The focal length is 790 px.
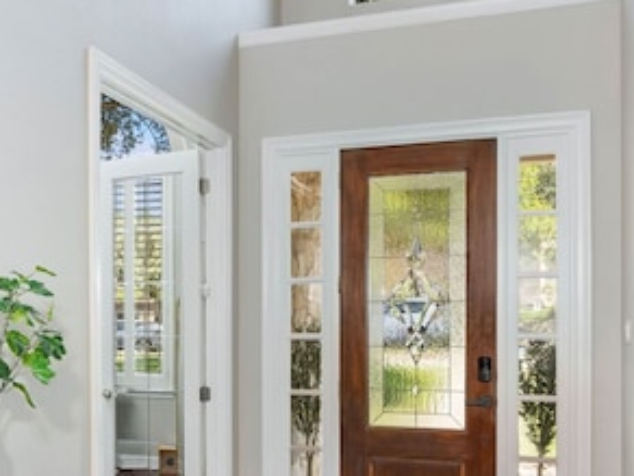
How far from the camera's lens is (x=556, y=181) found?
4.41 meters

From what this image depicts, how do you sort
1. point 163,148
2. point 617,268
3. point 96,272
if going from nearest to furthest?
point 96,272 < point 617,268 < point 163,148

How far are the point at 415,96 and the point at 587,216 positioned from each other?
1.12 meters

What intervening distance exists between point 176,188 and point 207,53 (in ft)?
2.42

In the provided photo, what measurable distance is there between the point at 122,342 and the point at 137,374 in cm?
21

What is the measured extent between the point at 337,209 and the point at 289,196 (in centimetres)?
30

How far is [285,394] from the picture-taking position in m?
4.57

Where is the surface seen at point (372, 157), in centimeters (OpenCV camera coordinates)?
(30, -44, 466)

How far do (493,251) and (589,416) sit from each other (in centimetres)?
99

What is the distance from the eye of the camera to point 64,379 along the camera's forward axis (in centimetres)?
281

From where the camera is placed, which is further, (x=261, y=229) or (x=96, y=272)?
(x=261, y=229)

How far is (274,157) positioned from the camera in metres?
4.78

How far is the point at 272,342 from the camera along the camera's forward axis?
15.1 feet

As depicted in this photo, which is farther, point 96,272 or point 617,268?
point 617,268

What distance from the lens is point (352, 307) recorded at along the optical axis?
4544 mm

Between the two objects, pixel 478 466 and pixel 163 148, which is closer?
pixel 478 466

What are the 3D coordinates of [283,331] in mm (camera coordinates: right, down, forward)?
(-201, 550, 4622)

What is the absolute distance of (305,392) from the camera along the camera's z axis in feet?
15.0

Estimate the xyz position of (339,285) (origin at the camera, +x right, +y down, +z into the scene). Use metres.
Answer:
(0.12, 0.28, 4.57)

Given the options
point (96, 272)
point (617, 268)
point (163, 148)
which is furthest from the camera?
point (163, 148)

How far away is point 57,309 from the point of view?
2788mm

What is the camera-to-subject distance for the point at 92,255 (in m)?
3.02

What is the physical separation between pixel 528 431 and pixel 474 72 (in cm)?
195
